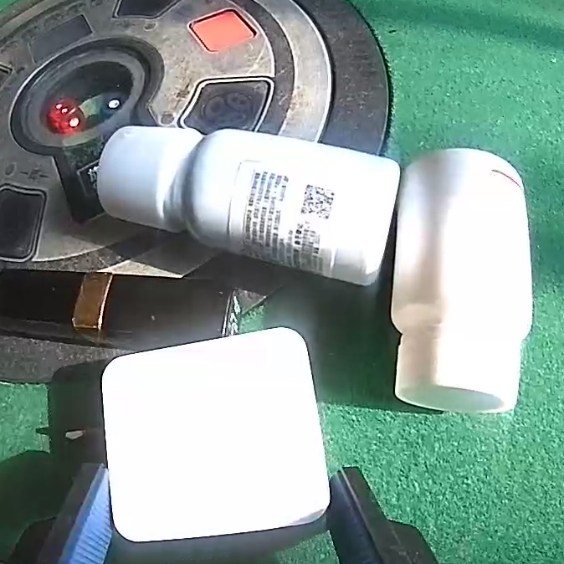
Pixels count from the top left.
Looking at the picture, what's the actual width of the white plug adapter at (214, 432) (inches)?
1.9 inches
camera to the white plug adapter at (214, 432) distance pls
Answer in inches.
4.4 inches
